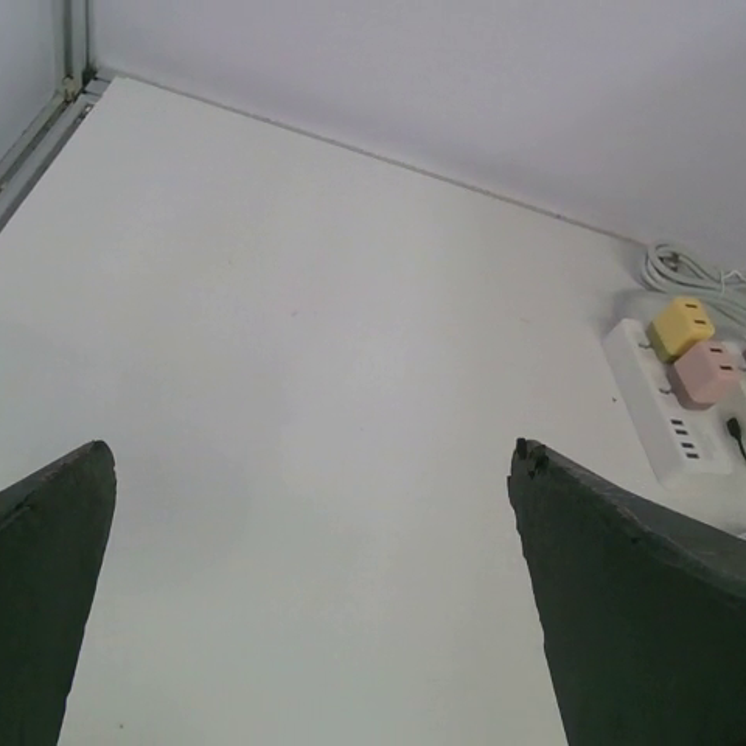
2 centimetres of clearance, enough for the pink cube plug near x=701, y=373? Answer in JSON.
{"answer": false}
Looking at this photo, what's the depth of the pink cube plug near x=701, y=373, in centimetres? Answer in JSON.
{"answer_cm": 53.4}
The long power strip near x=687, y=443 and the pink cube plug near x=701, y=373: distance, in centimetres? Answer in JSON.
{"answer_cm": 5.8}
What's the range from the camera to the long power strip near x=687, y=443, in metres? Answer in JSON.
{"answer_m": 0.528}
